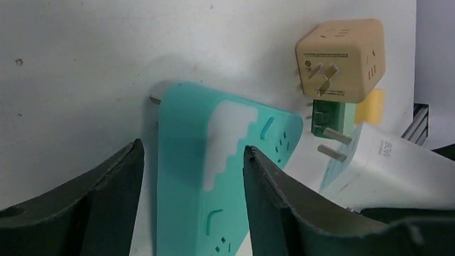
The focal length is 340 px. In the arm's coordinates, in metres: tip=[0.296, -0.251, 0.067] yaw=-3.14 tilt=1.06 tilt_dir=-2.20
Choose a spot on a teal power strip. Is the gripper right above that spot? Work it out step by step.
Teal power strip: pixel (209, 125)
Going straight down, the gripper lands at: (122, 135)
Gap right in the image ≈ 0.016 m
Gap up in the image ≈ 0.009 m
Image right, in the arm's axes = (cos(yaw), sin(yaw)) = (cos(-3.14), sin(-3.14)) = (-1.000, -0.002)
Image up, in the arm's axes = (-sin(yaw), cos(yaw)) = (0.002, -1.000)
Move = gap right · image right + gap up · image up = 0.016 · (-1.000, -0.002) + 0.009 · (0.002, -1.000) = (-0.016, -0.009) m
Target = tip + move = (0.296, -0.251) + (-0.016, -0.009) = (0.280, -0.260) m
Length of the move = √((-0.016)² + (-0.009)²) = 0.018 m
Lined up (within 0.02 m)? 0.018 < 0.02, so yes
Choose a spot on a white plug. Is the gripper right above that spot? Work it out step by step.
White plug: pixel (376, 170)
Going straight down, the gripper lands at: (122, 135)
Gap right in the image ≈ 0.085 m
Gap up in the image ≈ -0.015 m
Image right, in the arm's axes = (cos(yaw), sin(yaw)) = (cos(-3.14), sin(-3.14)) = (-1.000, -0.002)
Image up, in the arm's axes = (-sin(yaw), cos(yaw)) = (0.002, -1.000)
Move = gap right · image right + gap up · image up = 0.085 · (-1.000, -0.002) + (-0.015) · (0.002, -1.000) = (-0.085, 0.015) m
Target = tip + move = (0.296, -0.251) + (-0.085, 0.015) = (0.211, -0.236) m
Length of the move = √((-0.085)² + 0.015²) = 0.086 m
Lined up (within 0.02 m)? 0.086 ≥ 0.02, so no
